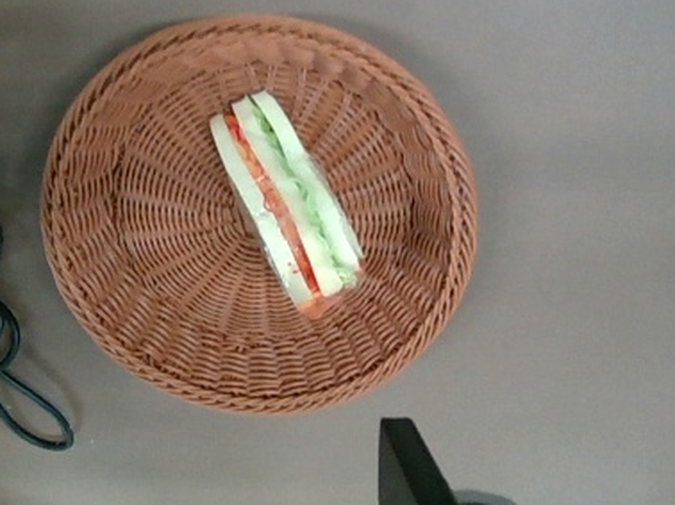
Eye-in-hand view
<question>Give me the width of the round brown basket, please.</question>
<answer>29 cm</answer>
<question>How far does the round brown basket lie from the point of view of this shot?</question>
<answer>52 cm</answer>
